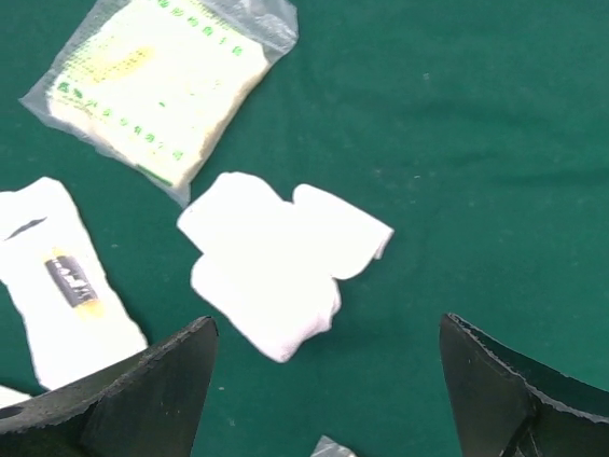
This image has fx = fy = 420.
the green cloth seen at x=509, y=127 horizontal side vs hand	right
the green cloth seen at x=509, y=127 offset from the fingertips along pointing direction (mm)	136
